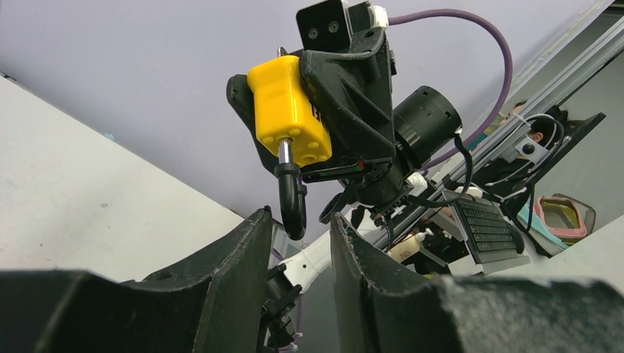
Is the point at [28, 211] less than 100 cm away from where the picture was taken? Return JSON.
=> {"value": true}
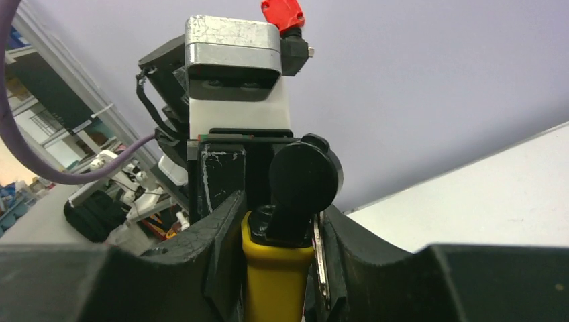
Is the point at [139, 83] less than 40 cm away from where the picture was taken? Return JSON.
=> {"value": true}
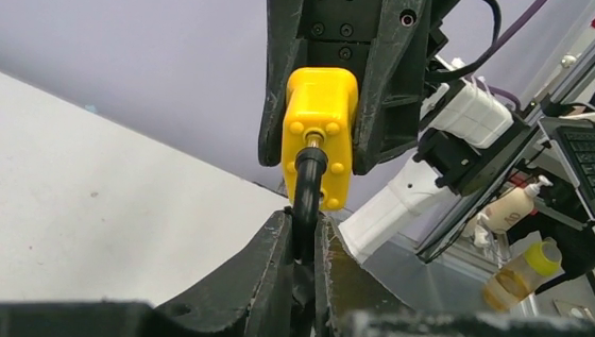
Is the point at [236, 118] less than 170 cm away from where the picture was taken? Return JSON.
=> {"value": true}
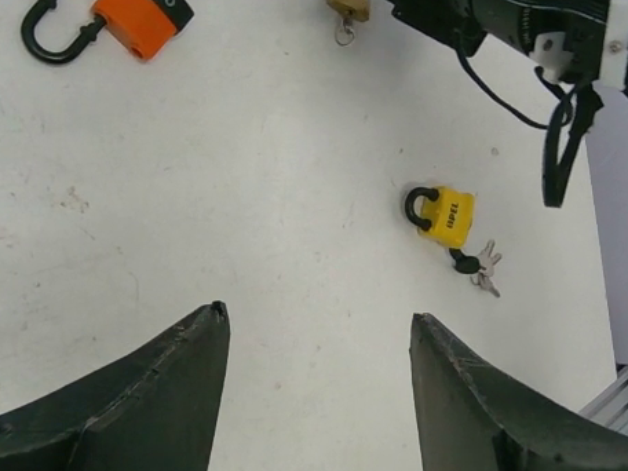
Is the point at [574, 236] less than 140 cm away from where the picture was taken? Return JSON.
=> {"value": true}
